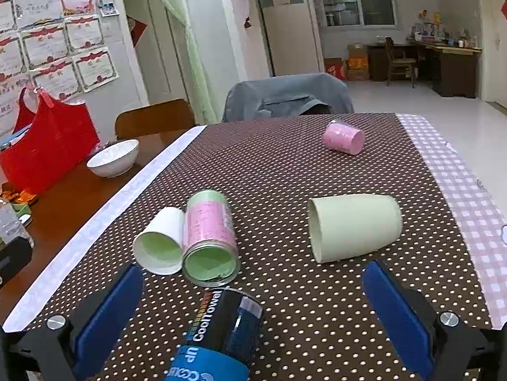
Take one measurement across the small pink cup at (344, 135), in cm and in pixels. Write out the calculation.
Real size ≈ 5.8 cm
Edge pixels: (339, 151), (348, 124)
Size in pixels = √((348 - 339)² + (151 - 124)²) = 28 px
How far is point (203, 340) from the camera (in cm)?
19.3
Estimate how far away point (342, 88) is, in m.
0.941
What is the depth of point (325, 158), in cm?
54.9
